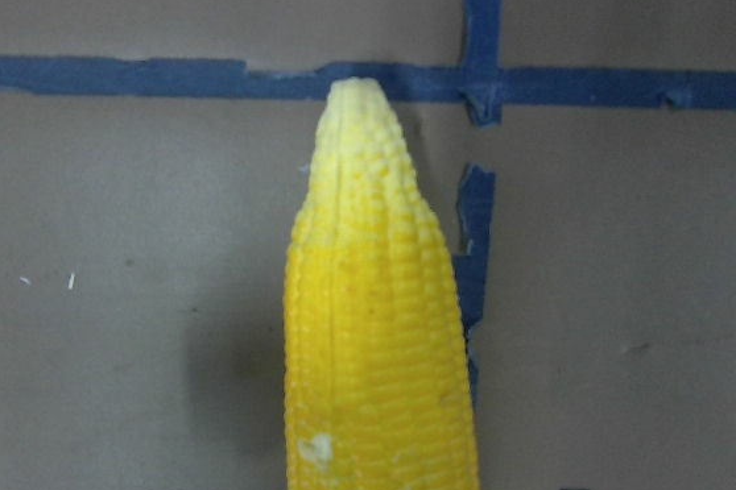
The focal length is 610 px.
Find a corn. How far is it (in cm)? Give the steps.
Position in the image: (380, 435)
Edges: (286, 350), (462, 337)
Size in pixels = sqrt((462 - 286)^2 + (350 - 337)^2) = 176 px
Actual size ≈ 3.9 cm
Distance from the camera = focal length * actual size / size in pixels = 610 * 3.9 / 176 = 13.5 cm
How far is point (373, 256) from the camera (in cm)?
12.5
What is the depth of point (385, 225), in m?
0.127
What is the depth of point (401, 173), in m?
0.133
